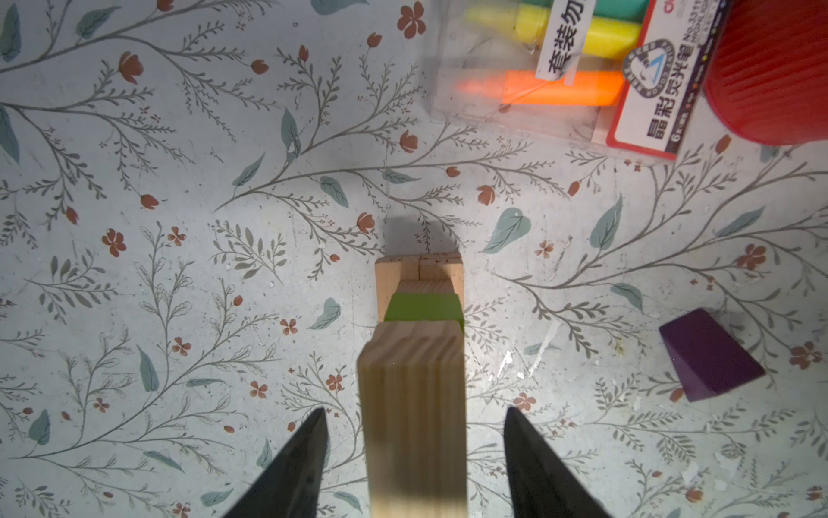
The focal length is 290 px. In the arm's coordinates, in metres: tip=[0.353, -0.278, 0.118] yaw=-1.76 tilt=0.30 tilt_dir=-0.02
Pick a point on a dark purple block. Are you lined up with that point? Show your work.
Dark purple block: pixel (714, 365)
Going straight down, the gripper lands at: (412, 428)
Offset right in the image ≈ 0.175 m
Offset up in the image ≈ -0.020 m (measured parallel to the ground, though from here the point appears above the landing spot)
Image right, in the arm's axes = (cos(yaw), sin(yaw)) = (cos(-1.76), sin(-1.76)) = (-0.188, -0.982)
Image up, in the arm's axes = (-sin(yaw), cos(yaw)) = (0.982, -0.188)
Move = offset right × image right + offset up × image up = 0.175 × (-0.188, -0.982) + (-0.020) × (0.982, -0.188) = (-0.053, -0.168) m
Target = tip + move = (0.353, -0.278) + (-0.053, -0.168) = (0.300, -0.446) m
Distance to move = √((-0.053)² + (-0.168)²) = 0.176 m
Lined up (within 0.02 m)? 0.176 ≥ 0.02, so no
